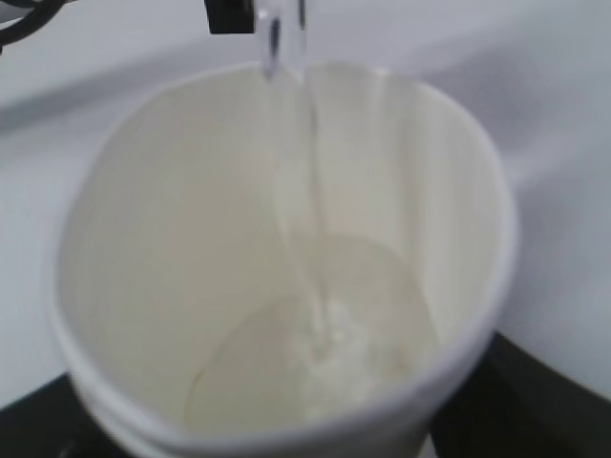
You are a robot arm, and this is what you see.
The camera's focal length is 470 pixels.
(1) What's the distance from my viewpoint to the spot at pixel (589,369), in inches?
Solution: 6.5 in
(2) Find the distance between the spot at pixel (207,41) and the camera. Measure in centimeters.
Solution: 45.1 cm
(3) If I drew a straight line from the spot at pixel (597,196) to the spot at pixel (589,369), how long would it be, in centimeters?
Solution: 9.5 cm
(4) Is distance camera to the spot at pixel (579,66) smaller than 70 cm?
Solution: yes
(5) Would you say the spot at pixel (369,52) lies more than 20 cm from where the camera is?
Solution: yes
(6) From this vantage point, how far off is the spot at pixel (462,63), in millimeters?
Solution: 339 mm
